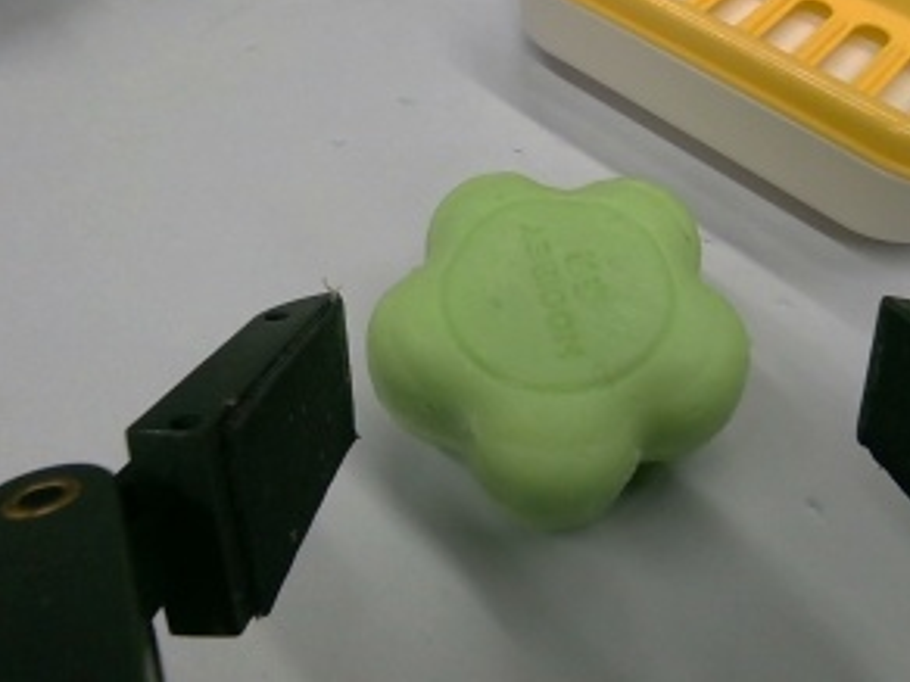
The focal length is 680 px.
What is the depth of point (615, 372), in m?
0.104
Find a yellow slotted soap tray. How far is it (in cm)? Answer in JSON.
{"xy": [839, 42], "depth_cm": 18.3}
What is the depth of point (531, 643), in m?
0.115
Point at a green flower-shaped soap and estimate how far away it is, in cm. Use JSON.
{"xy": [559, 344], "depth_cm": 10.5}
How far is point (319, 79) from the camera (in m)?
0.190
